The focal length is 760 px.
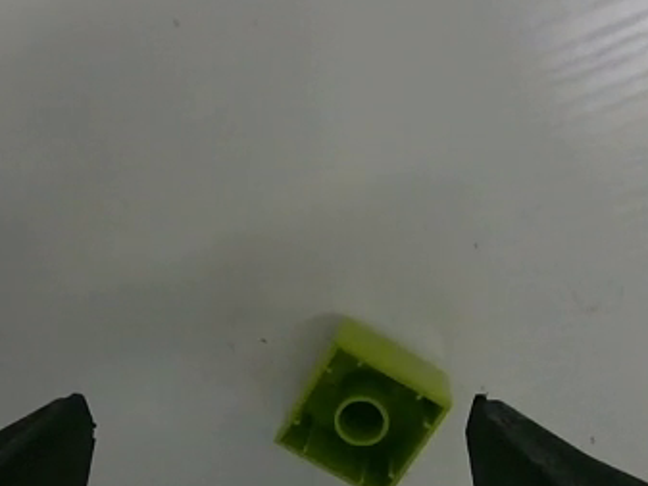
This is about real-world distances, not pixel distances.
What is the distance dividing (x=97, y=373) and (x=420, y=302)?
0.09 metres

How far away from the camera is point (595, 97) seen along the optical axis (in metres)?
0.18

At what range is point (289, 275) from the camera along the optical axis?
0.19 m

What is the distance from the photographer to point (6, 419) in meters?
0.21

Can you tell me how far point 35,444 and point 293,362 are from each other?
0.09m

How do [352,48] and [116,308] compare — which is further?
[116,308]

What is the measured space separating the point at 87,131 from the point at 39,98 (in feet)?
0.05

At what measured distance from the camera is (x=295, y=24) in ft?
0.59

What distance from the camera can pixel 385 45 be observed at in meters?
0.18

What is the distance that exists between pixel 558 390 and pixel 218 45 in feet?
0.40

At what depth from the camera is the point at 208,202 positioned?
19.1 cm

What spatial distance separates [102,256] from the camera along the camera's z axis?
198 millimetres

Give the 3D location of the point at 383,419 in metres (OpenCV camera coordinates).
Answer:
(0.014, 0.043, 0.179)

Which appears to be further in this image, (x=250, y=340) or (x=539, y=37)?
(x=250, y=340)

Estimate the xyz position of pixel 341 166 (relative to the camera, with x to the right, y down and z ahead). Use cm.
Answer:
(0.4, -1.8, 18.6)

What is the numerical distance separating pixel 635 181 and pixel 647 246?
0.02 metres

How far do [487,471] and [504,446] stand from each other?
0.047ft

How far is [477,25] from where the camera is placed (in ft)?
0.58

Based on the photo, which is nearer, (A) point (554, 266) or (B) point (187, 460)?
(A) point (554, 266)

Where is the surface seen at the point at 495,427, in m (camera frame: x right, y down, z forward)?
(0.029, 0.031, 0.126)

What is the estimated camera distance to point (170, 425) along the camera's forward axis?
20.7 centimetres
